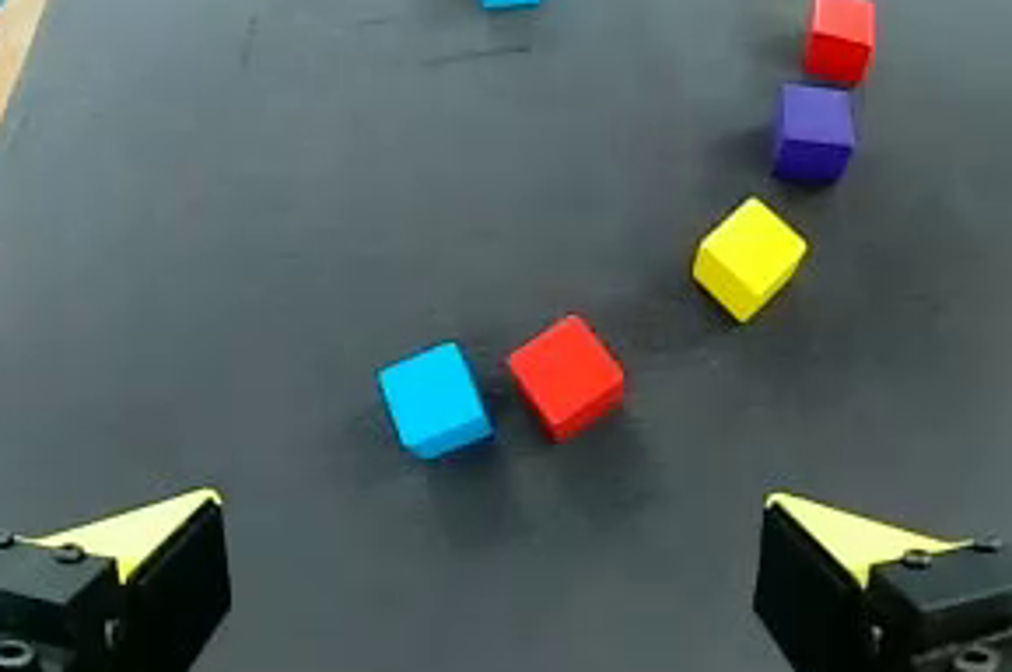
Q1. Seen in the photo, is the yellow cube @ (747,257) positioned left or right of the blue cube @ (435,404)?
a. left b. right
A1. b.

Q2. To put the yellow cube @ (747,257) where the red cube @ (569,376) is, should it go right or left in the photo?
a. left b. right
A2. a.

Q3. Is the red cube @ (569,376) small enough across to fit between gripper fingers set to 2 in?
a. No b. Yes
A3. b.

